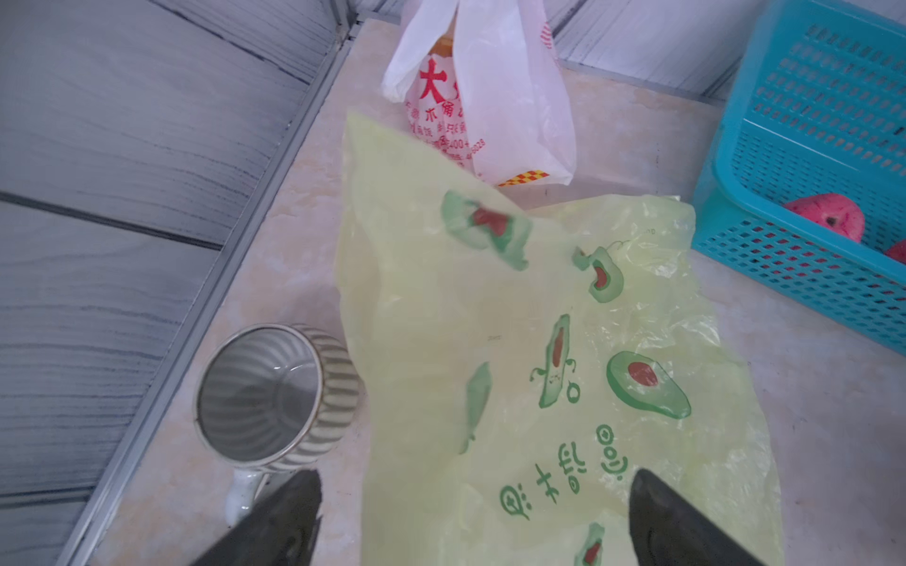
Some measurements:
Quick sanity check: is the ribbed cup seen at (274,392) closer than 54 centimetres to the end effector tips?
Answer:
Yes
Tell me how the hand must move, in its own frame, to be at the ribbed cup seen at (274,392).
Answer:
Left 15.3 centimetres; down 9.4 centimetres; forward 13.6 centimetres
